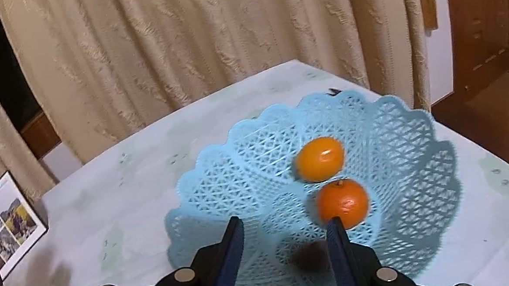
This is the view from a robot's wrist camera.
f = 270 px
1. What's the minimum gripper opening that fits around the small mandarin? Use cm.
3.8
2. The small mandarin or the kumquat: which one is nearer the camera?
small mandarin
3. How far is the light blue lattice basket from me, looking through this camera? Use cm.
19.8
